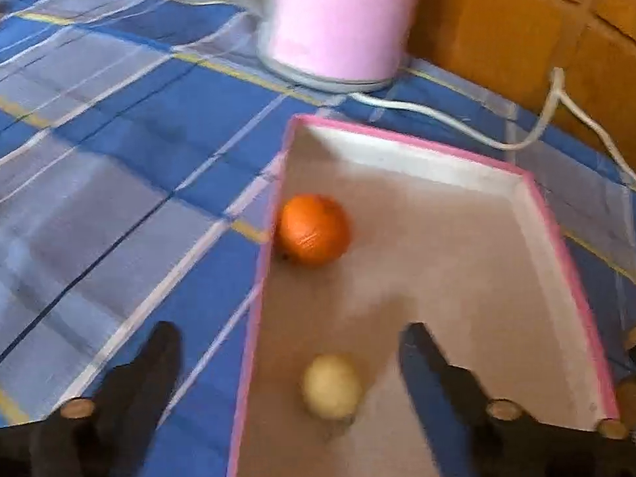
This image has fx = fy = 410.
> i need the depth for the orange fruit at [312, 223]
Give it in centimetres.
approximately 19 centimetres
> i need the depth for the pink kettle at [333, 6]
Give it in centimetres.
approximately 30 centimetres
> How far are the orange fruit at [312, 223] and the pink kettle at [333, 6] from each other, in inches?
approximately 8 inches
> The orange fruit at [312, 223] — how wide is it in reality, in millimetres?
approximately 36 millimetres
